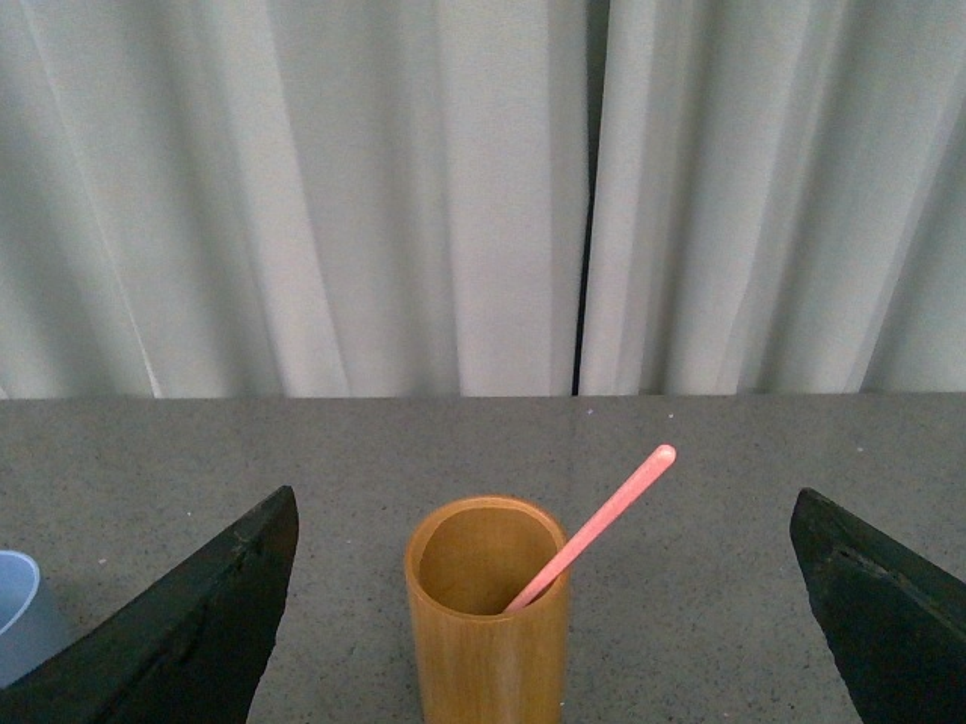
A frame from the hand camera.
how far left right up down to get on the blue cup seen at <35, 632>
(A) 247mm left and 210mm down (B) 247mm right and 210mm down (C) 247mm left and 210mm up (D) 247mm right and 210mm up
(A)
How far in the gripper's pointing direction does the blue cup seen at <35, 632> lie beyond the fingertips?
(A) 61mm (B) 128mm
(B)
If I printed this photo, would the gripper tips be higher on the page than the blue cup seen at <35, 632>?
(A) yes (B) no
(A)
